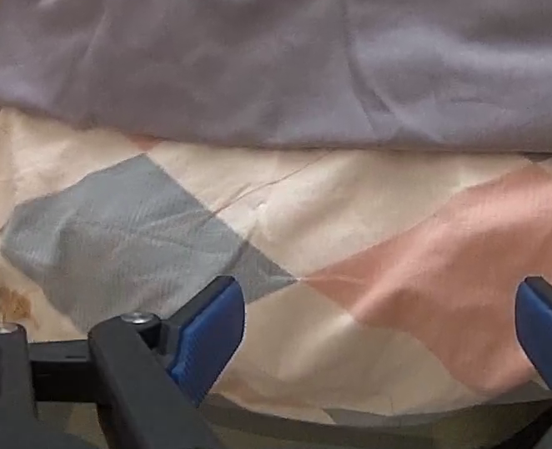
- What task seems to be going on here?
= The gripper seems to be handling or about to handle cloth, though the exact task isn't clear.
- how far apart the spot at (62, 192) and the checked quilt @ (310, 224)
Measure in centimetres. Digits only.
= 17.6
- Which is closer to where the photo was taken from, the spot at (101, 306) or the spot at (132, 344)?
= spot at (132, 344)
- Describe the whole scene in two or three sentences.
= A plain greyish-purple cloth fills the top of the view, above a wrinkled cream fabric patterned with grey and salmon-pink diamonds. Black gripper parts with blue tips come in from the bottom left and the right edge. There is a brownish mark on the patterned fabric at the far left.
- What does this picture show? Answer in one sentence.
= A black gripper with blue fingertips is in front of a cream fabric with grey and pink diamond shapes, with a plain greyish-purple cloth lying across the top.
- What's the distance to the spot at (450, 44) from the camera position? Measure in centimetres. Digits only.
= 33.3
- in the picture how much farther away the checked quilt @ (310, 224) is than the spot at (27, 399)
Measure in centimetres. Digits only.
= 25.9
